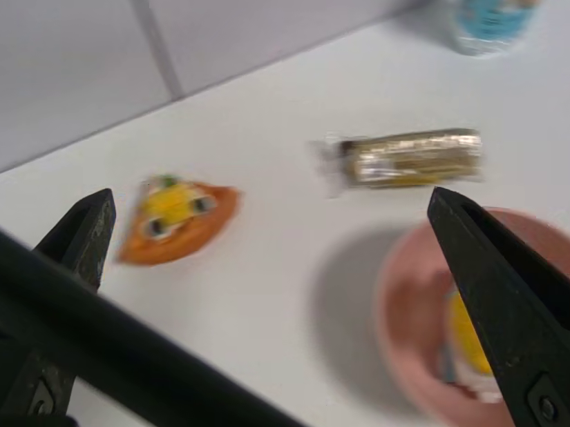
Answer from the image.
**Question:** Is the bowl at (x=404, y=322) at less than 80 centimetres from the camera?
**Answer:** yes

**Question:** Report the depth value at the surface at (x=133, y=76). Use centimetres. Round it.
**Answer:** around 41 centimetres

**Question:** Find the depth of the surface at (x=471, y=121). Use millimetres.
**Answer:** around 434 millimetres

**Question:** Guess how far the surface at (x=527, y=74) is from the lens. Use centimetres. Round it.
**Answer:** around 45 centimetres

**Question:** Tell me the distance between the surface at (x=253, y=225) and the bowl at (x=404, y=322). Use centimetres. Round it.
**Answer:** around 15 centimetres

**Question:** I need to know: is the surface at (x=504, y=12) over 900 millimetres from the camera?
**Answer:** no

